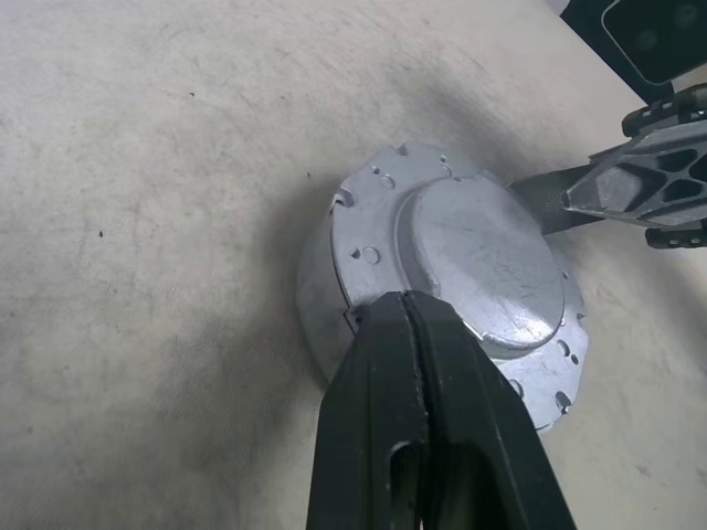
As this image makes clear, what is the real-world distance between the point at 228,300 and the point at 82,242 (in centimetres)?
3.9

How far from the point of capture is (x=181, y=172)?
135 mm

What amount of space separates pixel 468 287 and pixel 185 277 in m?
0.076

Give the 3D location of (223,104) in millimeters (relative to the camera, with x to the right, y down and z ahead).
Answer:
(-48, -61, 161)

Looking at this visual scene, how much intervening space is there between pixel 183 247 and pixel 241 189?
0.031 m

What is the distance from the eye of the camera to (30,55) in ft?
0.438

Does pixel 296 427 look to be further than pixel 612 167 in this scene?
No

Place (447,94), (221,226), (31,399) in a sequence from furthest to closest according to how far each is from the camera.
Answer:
(447,94)
(221,226)
(31,399)

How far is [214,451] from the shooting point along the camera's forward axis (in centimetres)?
9.8

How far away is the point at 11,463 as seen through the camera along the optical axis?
8.2 centimetres

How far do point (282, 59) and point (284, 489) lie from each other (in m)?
0.174

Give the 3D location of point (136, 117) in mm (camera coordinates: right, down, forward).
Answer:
(-70, -49, 139)

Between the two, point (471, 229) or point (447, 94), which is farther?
point (447, 94)

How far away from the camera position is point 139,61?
0.154m

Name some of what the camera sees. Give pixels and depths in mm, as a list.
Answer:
- lid (464, 260): 122 mm

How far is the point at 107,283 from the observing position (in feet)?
0.351

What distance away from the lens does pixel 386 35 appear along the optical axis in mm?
255

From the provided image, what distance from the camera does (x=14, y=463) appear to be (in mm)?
83
